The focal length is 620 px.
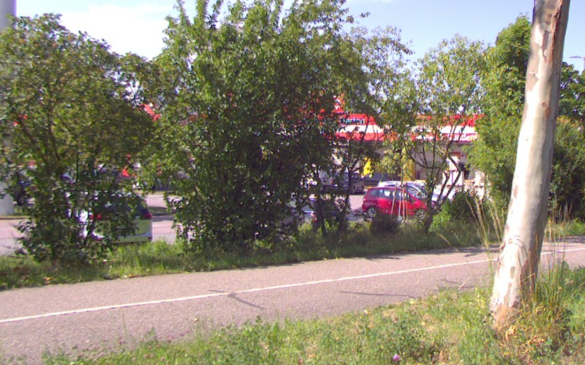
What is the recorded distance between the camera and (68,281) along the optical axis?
28.8 ft

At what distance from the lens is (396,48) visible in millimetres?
11463

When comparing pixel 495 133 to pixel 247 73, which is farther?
pixel 495 133

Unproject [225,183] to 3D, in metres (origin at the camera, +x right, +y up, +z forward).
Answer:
(-1.20, -0.02, 11.55)

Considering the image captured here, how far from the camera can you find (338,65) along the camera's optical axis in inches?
458

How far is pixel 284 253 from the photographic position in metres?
11.0

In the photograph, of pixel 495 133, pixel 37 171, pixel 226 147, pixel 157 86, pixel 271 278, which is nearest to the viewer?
pixel 271 278

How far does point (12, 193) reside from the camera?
9.51 metres

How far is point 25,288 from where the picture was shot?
8.20 meters

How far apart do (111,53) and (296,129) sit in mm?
3885

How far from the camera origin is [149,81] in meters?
10.7

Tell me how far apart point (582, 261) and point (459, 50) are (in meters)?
6.29

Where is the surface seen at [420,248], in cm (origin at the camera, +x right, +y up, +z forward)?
(261, -131, 1244)

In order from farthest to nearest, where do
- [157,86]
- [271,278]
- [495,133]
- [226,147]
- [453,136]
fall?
[495,133], [453,136], [226,147], [157,86], [271,278]

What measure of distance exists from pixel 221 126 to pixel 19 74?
3.50 metres

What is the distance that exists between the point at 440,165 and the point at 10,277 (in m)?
13.1

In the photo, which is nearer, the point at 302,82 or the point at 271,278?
the point at 271,278

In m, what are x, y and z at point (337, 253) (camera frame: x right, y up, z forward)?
(0.85, -1.27, 11.41)

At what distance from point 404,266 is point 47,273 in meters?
5.29

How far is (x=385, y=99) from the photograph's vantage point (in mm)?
15371

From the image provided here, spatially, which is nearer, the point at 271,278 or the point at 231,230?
the point at 271,278

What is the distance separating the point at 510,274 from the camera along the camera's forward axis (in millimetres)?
8903

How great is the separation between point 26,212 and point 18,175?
0.77 metres
